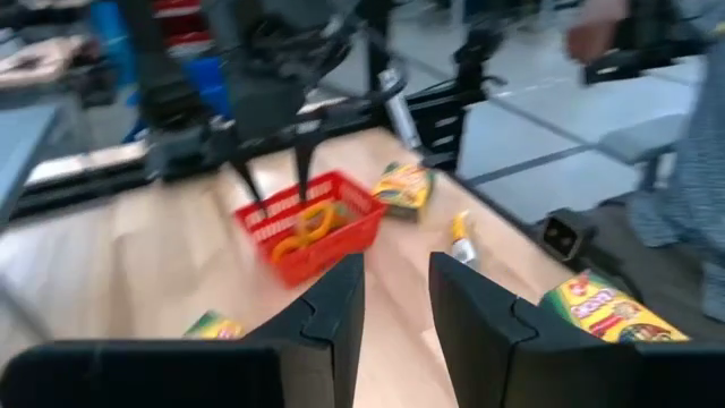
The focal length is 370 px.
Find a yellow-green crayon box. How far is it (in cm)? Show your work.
Location: (212, 326)
Edges: (194, 324), (242, 325)
Size in pixels = √((242 - 194)² + (325 - 324)²) = 48 px
Physical size ≈ 4.6 cm
Distance = focal length · physical size / size in pixels = 370 · 4.6 / 48 = 35.5 cm
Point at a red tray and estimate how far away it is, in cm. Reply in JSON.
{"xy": [308, 261], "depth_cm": 39.6}
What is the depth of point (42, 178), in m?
0.578
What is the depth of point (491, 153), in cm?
233.8
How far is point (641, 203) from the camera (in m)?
0.754
